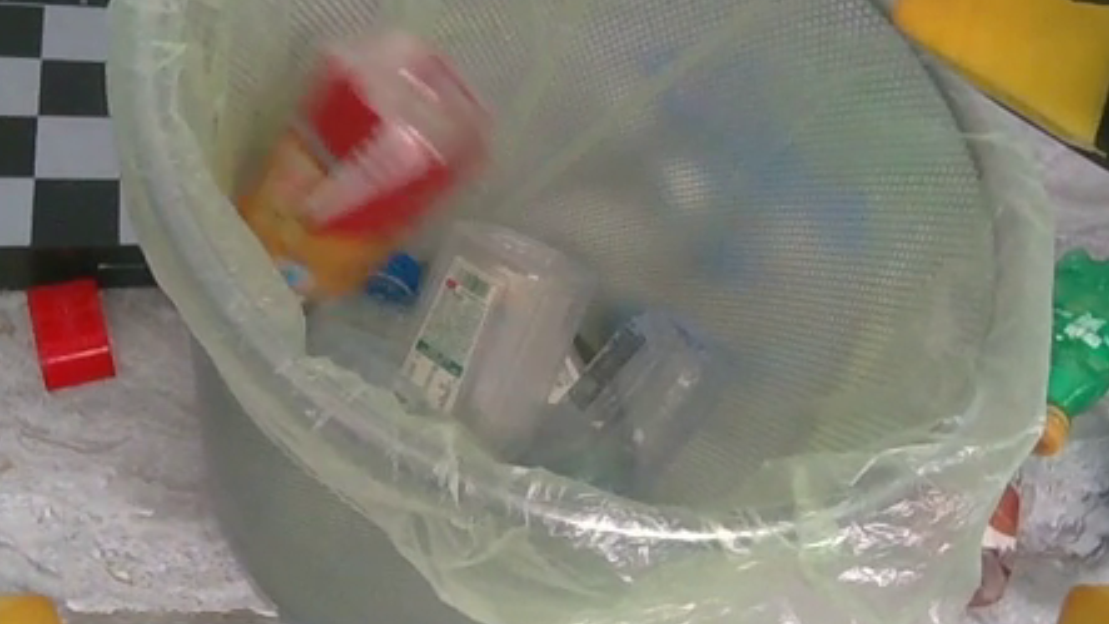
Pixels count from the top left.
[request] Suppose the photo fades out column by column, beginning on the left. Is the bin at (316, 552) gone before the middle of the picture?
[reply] yes
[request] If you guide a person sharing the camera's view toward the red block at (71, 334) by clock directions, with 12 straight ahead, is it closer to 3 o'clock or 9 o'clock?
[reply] 9 o'clock
